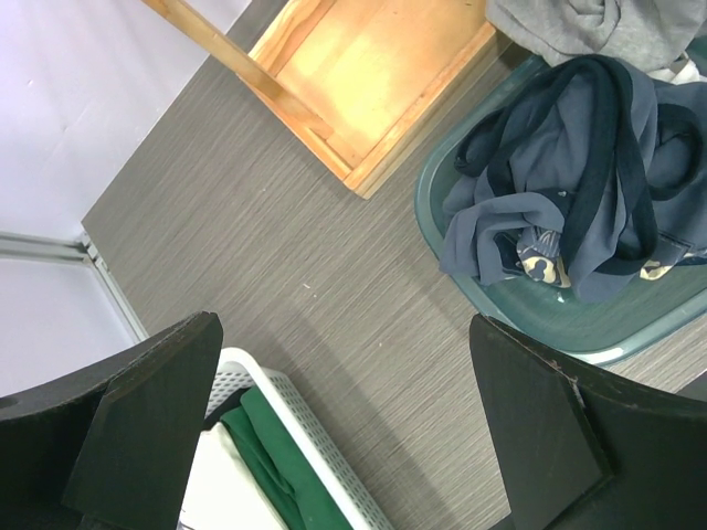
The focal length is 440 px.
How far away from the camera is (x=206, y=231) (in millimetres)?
614

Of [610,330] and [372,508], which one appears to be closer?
[610,330]

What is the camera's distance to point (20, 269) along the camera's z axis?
64.0cm

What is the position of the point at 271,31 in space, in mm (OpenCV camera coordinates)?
(-103, -293, 534)

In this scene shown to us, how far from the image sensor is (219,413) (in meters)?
0.51

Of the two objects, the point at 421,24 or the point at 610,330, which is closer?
the point at 610,330

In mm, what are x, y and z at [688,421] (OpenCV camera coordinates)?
(43, 20, 55)

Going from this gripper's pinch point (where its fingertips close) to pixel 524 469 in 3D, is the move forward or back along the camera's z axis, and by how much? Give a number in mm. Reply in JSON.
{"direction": "back", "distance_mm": 44}

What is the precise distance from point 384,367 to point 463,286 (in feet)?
0.51

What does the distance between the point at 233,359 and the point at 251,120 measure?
1.096ft

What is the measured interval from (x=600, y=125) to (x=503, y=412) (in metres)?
0.27

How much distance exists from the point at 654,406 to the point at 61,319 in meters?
0.74

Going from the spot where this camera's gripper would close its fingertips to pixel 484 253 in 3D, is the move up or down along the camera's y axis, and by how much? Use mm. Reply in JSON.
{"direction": "up", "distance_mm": 30}

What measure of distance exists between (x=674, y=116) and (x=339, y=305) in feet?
1.20

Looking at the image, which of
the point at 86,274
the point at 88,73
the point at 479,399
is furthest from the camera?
the point at 86,274

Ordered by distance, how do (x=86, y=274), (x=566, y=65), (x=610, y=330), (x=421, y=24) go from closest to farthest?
1. (x=566, y=65)
2. (x=610, y=330)
3. (x=421, y=24)
4. (x=86, y=274)

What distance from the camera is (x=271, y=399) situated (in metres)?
0.43

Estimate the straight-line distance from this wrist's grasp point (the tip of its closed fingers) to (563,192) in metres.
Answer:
0.25

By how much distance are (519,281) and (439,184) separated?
0.428ft

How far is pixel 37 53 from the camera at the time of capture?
50.0 cm

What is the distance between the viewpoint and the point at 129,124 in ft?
2.11

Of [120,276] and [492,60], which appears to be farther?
[120,276]

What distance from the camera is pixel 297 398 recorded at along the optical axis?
508 millimetres

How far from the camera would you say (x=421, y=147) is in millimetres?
500

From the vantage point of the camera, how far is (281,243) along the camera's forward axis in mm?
565

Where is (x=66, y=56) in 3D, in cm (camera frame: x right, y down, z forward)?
(-35.0, -25.7, 52.2)

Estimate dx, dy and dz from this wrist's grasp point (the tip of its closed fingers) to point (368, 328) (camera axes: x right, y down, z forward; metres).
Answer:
(0.020, 0.054, 0.362)
